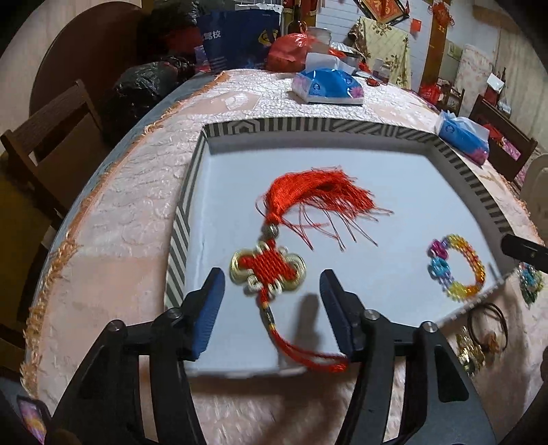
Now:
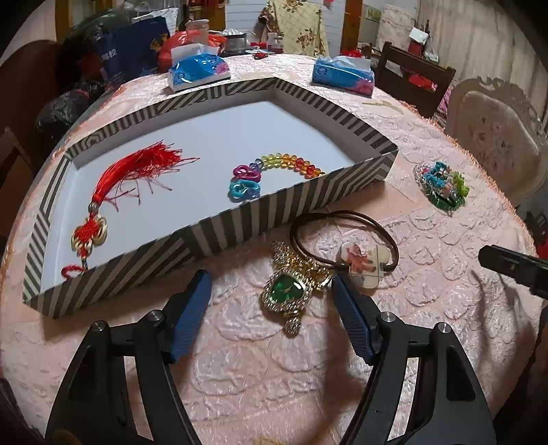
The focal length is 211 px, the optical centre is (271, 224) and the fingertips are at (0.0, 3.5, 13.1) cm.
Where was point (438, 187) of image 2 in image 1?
[530, 285]
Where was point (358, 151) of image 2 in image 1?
[494, 241]
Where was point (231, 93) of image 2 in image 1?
[399, 137]
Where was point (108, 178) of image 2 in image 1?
[289, 194]
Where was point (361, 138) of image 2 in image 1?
[497, 228]
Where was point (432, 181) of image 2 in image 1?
[528, 280]
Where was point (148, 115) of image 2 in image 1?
[321, 127]
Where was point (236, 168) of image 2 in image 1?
[432, 242]
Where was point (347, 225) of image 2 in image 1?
[490, 315]
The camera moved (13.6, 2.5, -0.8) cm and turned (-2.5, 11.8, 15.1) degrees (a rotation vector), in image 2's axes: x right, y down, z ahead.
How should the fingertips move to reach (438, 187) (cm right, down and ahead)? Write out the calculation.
Match in image 1: (530, 285)
Lens distortion: too large to triangulate
Depth by eye ≈ 16.5 cm
Right of the camera ≈ 17.2 cm
Down from the camera ≈ -3.8 cm
From the fingertips = (right, down, depth) - fingertips = (17.2, -3.8, 16.5) - (0.0, 3.5, 13.1) = (17.2, -7.3, 3.4) cm
Between the fingers? no
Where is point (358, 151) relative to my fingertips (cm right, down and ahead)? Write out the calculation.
Match in image 1: (494, 241)
Lens distortion: too large to triangulate
Depth by eye ≈ 19.3 cm
Right of the camera ≈ 8.9 cm
Down from the camera ≈ -7.4 cm
From the fingertips = (right, down, depth) - fingertips = (8.9, -7.4, 19.3) - (0.0, 3.5, 13.1) = (8.9, -10.9, 6.2) cm
Between the fingers? no
